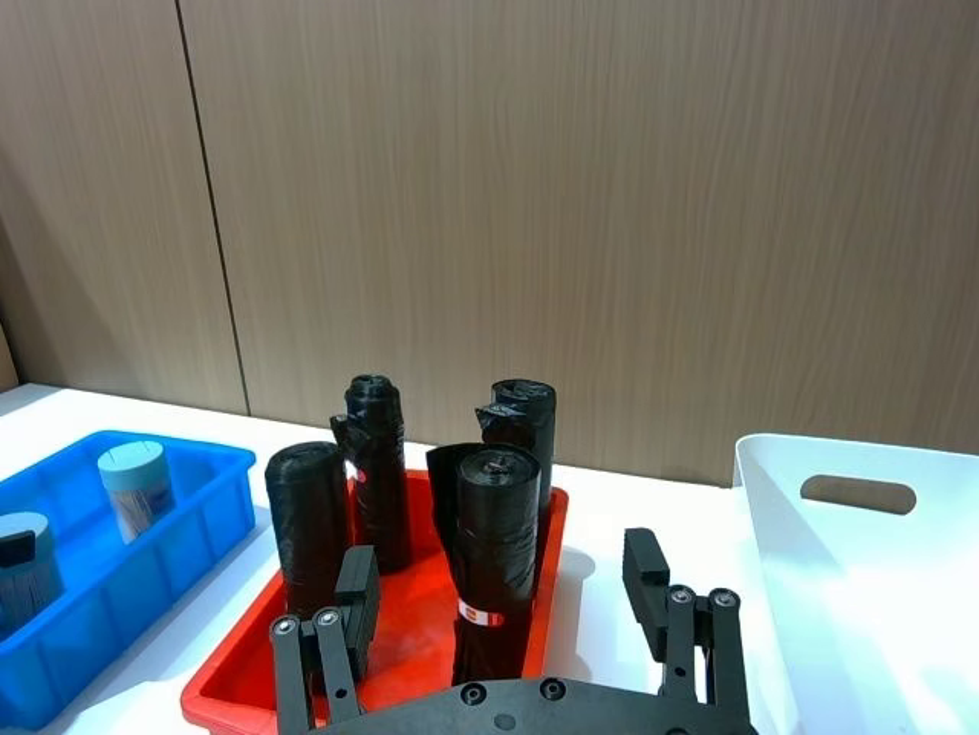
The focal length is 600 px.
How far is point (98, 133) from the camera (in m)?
0.68
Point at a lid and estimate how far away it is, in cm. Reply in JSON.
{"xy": [133, 466], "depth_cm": 48.7}
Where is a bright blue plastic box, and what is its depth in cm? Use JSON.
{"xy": [120, 585], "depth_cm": 40.3}
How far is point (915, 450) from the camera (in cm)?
43.3
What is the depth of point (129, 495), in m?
0.49
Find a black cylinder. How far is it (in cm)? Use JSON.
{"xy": [303, 475], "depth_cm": 32.9}
